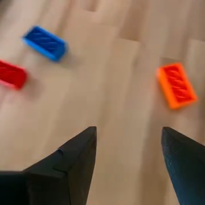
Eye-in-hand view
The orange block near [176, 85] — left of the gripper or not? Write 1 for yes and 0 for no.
0
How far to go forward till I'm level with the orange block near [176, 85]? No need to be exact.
Still 17 cm.
